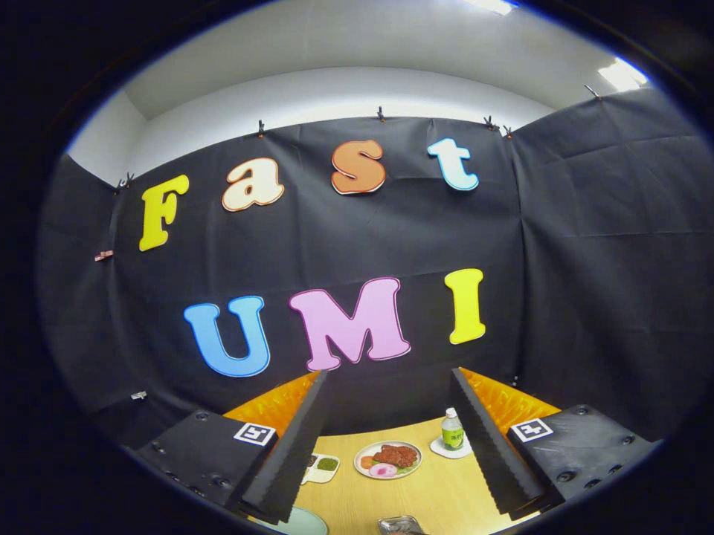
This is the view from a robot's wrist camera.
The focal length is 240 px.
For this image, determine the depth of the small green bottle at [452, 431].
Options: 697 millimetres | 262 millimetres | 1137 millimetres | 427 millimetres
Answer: 427 millimetres
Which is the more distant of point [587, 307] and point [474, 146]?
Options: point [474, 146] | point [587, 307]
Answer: point [474, 146]
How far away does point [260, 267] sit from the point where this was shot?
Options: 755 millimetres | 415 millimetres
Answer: 755 millimetres
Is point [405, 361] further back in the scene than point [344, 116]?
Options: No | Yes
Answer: No
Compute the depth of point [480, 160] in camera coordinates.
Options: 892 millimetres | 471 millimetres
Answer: 892 millimetres
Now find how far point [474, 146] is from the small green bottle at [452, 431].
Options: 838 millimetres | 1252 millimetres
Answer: 1252 millimetres
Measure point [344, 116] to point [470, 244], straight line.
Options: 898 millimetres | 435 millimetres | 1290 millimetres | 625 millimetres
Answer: 898 millimetres
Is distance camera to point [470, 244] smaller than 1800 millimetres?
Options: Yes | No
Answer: Yes
